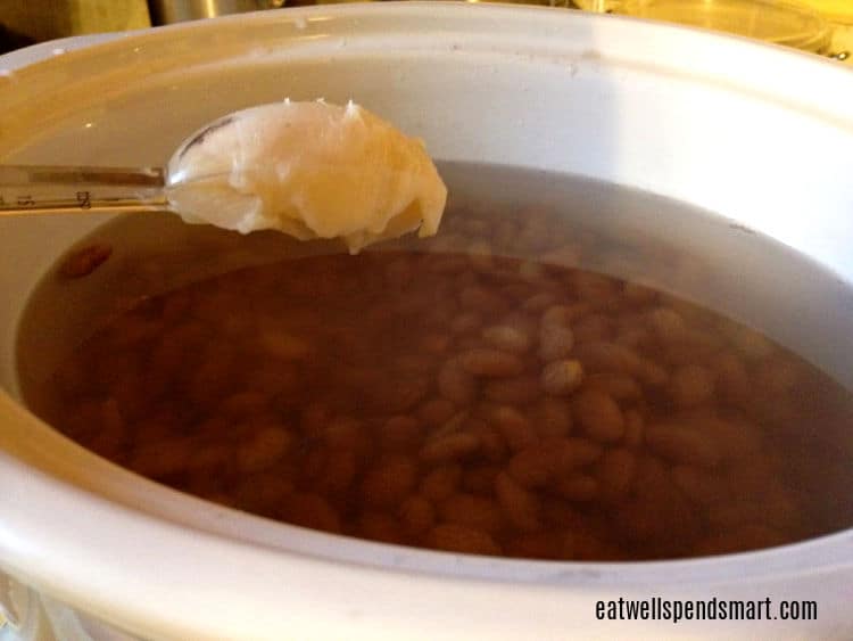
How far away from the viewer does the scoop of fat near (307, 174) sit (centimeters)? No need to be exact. 30 centimeters
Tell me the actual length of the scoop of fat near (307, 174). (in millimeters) 62 millimeters
